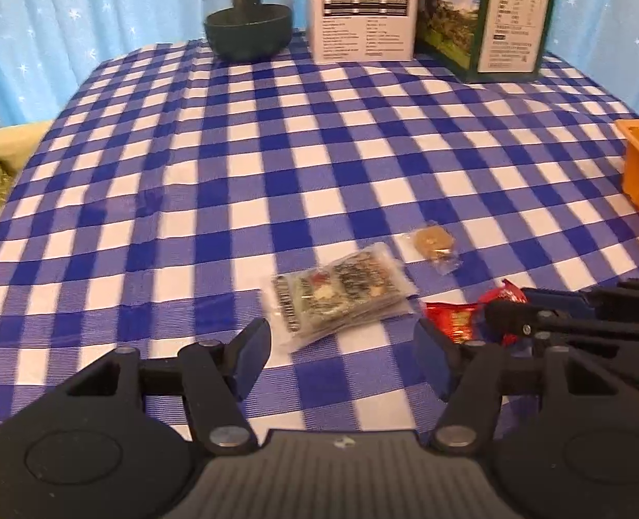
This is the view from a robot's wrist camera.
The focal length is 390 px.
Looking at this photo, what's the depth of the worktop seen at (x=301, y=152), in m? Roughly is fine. 0.32 meters
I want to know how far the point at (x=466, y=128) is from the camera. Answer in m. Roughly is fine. 0.35 meters
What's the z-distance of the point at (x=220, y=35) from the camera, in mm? 428 millimeters
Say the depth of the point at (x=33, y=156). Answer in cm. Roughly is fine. 35 centimeters
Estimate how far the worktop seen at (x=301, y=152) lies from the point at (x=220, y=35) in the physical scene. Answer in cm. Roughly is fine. 25 centimeters
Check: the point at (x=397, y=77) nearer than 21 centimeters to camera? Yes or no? no
